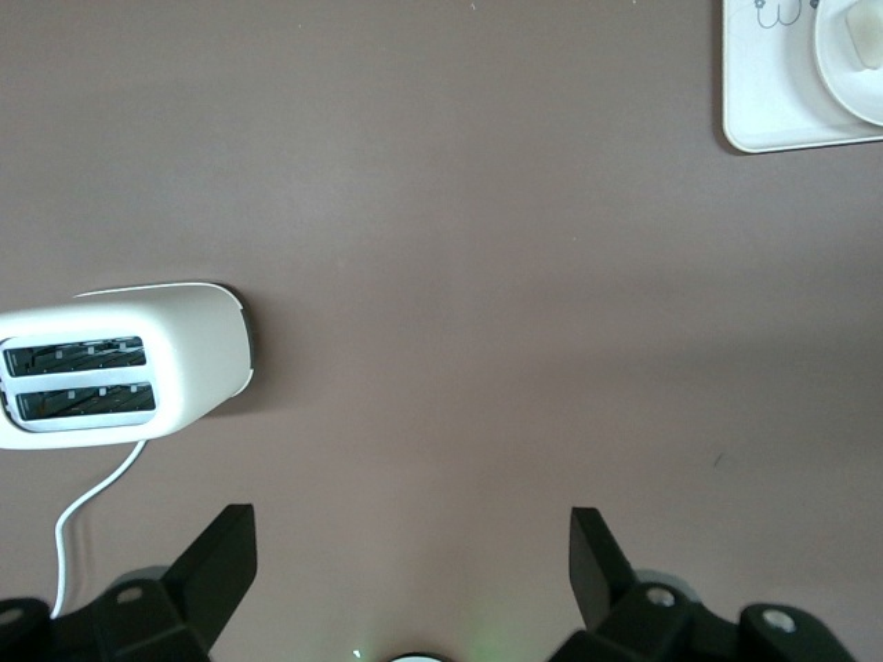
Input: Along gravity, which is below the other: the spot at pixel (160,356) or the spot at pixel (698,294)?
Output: The spot at pixel (698,294).
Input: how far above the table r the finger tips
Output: 453 mm.
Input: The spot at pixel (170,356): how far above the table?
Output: 161 mm.
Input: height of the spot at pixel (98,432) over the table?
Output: 158 mm.
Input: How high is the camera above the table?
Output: 602 mm.
